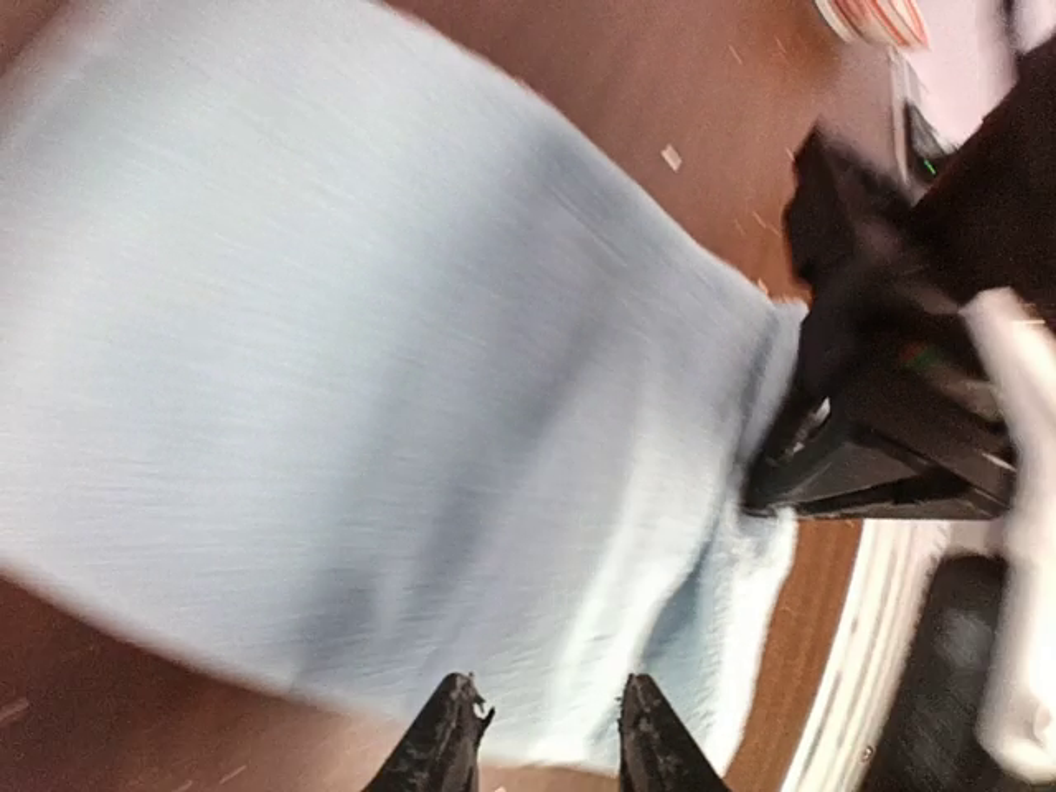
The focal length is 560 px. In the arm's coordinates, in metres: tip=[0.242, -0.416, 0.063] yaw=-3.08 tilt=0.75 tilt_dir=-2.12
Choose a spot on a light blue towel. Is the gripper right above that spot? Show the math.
Light blue towel: pixel (383, 403)
Going straight down, the gripper lands at: (460, 643)
Gap right in the picture ≈ -0.021 m
Gap up in the picture ≈ 0.061 m
Picture right, in the arm's axes = (cos(yaw), sin(yaw)) = (cos(-3.08), sin(-3.08)) = (-0.998, -0.062)
Picture up, in the arm's axes = (-sin(yaw), cos(yaw)) = (0.062, -0.998)
Move = gap right × picture right + gap up × picture up = -0.021 × (-0.998, -0.062) + 0.061 × (0.062, -0.998) = (0.025, -0.060) m
Target = tip + move = (0.242, -0.416) + (0.025, -0.060) = (0.267, -0.476) m
Distance to move = √(0.025² + (-0.060)²) = 0.065 m
Lined up (within 0.02 m)? 0.065 ≥ 0.02, so no
